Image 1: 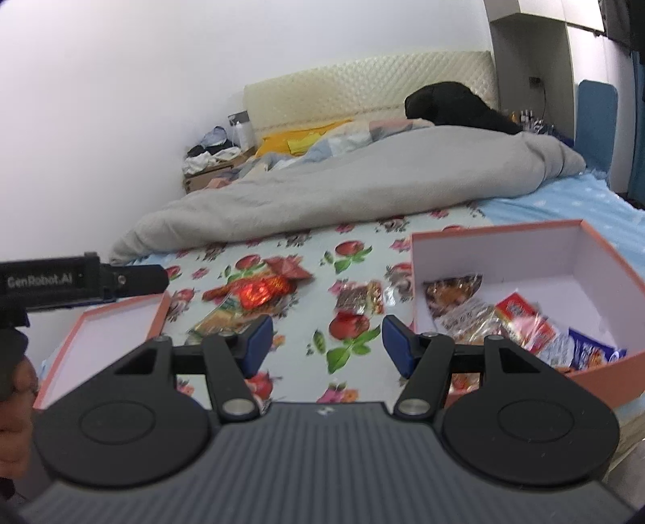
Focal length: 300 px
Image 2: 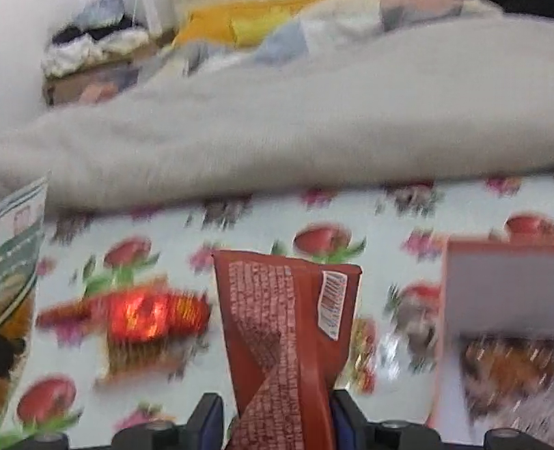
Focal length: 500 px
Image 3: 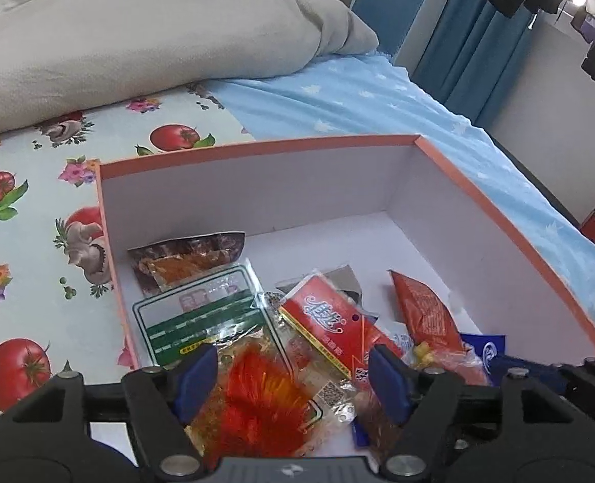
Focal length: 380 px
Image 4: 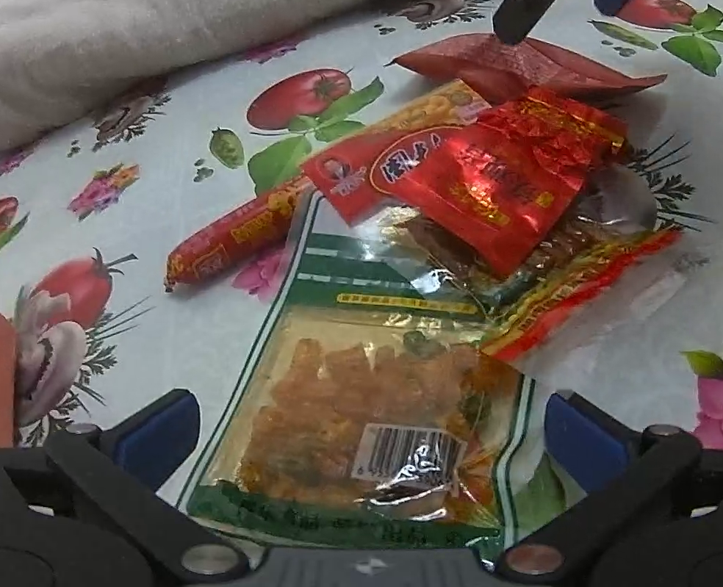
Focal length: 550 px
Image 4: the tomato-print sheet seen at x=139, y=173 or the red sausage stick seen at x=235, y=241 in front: The red sausage stick
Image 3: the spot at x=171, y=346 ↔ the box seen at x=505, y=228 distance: 32.2 cm
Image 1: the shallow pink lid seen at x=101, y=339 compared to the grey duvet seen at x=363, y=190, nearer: The shallow pink lid
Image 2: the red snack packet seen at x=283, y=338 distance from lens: 14.0 cm
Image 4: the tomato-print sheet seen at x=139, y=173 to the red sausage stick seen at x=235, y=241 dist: 13.5 cm
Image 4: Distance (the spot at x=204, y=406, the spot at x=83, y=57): 33.9 cm
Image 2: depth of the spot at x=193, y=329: 50.6 cm
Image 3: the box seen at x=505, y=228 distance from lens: 33.7 cm
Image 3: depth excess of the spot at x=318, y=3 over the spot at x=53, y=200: 38.5 cm
